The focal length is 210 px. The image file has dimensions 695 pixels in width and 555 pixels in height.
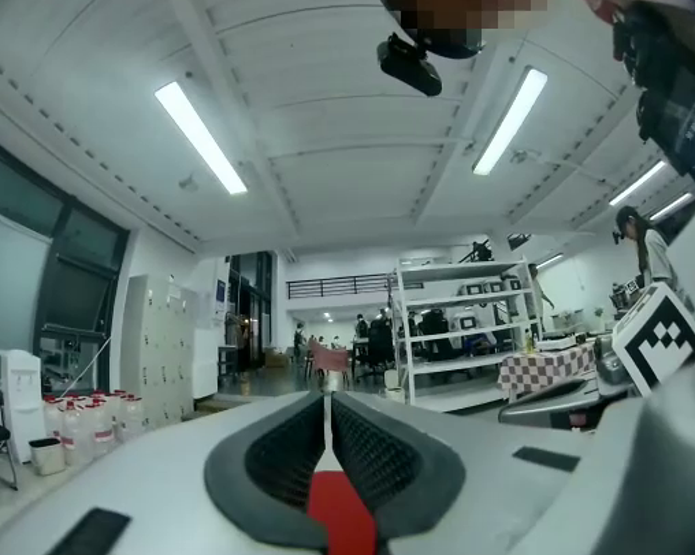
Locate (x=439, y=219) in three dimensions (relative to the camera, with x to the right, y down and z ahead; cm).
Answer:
(159.9, -100.7, 339.8)

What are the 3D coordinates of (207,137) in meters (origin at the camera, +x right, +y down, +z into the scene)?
(-1.059, -1.115, 1.223)

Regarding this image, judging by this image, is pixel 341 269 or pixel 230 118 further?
pixel 341 269

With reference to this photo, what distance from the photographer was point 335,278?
18.835 ft

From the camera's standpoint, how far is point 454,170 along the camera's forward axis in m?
2.379

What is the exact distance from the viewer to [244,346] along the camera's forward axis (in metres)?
4.498

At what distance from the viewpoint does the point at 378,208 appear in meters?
3.131

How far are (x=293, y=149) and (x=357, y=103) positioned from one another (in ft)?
2.592

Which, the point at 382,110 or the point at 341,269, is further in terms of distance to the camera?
the point at 341,269

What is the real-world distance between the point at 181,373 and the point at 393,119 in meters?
3.928

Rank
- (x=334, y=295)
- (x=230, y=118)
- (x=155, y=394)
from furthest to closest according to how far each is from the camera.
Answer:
(x=334, y=295) → (x=155, y=394) → (x=230, y=118)

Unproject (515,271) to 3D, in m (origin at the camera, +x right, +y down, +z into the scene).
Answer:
(2.722, -0.124, 2.899)

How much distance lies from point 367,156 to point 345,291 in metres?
3.840

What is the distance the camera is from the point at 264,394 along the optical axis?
112.56 inches

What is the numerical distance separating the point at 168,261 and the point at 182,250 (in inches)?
15.33

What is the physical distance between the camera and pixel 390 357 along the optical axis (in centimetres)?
377.1

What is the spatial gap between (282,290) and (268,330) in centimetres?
114.5

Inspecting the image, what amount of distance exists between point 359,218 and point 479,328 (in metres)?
2.394

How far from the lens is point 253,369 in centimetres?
471.4

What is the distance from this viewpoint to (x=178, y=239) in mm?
2731

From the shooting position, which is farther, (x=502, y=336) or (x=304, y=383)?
(x=304, y=383)

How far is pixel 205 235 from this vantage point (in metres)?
3.153

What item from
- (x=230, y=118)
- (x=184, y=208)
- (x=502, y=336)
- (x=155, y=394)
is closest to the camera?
(x=230, y=118)
